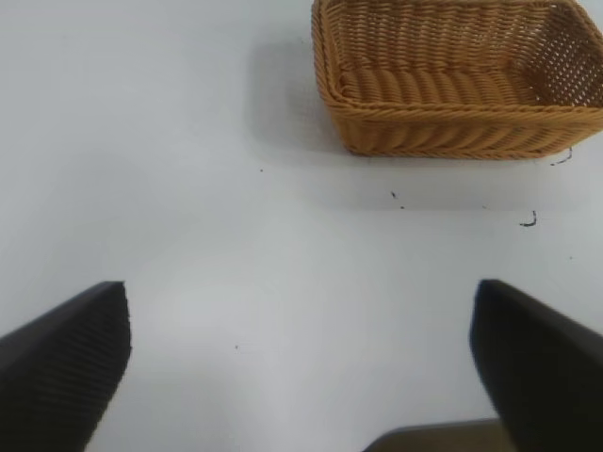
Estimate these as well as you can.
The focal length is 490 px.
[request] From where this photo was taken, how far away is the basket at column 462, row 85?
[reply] 486 millimetres
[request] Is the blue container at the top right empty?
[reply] The container at the top right looks empty, but it is brown, not blue.
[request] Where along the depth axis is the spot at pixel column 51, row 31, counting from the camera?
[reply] 512 millimetres
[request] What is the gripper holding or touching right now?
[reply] Nothing
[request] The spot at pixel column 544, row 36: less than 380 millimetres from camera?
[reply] Nope
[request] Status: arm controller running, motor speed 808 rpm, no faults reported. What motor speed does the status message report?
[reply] The status message reports a motor speed of 808 rpm.
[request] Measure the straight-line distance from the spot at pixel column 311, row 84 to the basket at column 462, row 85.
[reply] 150 millimetres
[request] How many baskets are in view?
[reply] One basket
